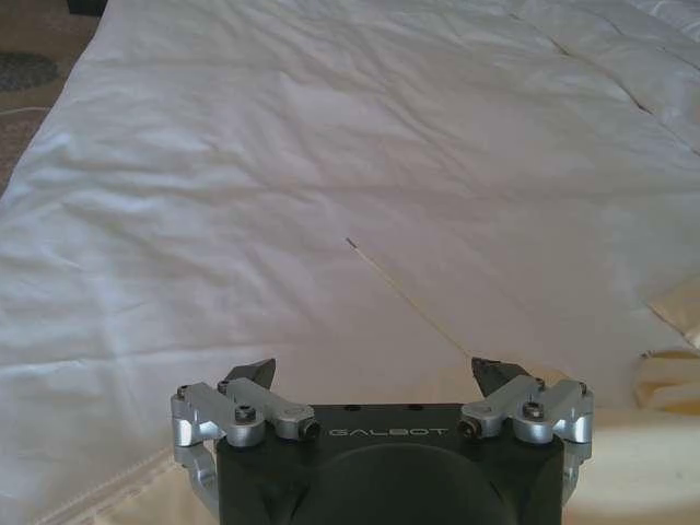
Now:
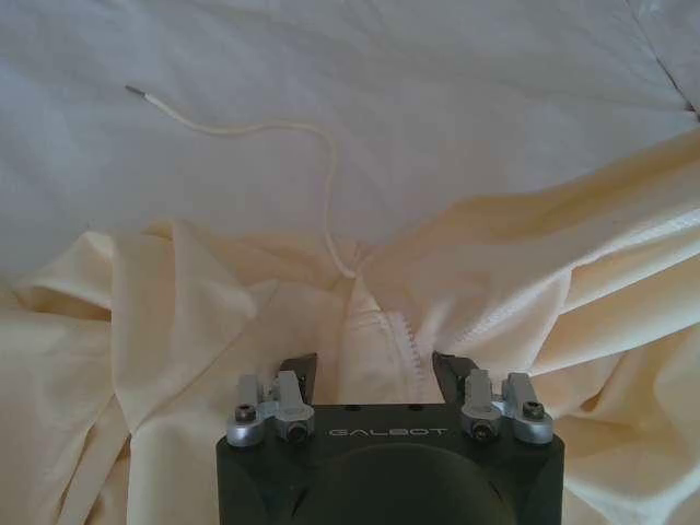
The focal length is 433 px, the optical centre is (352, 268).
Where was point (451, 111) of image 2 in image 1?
[540, 226]
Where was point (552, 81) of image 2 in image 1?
[611, 189]
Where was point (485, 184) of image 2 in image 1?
[581, 274]
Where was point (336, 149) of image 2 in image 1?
[469, 266]
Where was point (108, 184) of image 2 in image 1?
[344, 309]
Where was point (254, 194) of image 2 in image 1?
[428, 304]
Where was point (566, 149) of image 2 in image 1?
[638, 238]
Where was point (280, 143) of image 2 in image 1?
[434, 269]
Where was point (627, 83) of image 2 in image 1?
[674, 177]
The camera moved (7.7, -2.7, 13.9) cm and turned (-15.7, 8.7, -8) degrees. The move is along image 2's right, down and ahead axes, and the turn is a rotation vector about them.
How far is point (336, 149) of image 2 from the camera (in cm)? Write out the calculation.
Same point in image 1: (469, 266)
Lens distortion: small
Without the rotation = (469, 266) rotated by (15.7, -8.7, 8) degrees = (411, 158)
Shift in x = 411 - 336 = 75 px
Pixels from centre = 411 - 352 = 59 px
Depth = (focal length × move right - pixels from centre × move ahead) / shift = (433 × 7.7 - 59 × 13.9) / 75 = (3334.1 - 820.1) / 75 = 2514 / 75 = 33.5 cm
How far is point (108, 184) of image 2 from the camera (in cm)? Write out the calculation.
Same point in image 1: (344, 309)
Lens distortion: small
Without the rotation = (344, 309) rotated by (15.7, -8.7, 8) degrees = (279, 183)
Shift in x = 279 - 108 = 171 px
Pixels from centre = 279 - 352 = -73 px
Depth = (focal length × move right - pixels from centre × move ahead) / shift = (433 × 7.7 - (-73) × 13.9) / 171 = (3334.1 - (-1014.7)) / 171 = 4348.8 / 171 = 25.4 cm
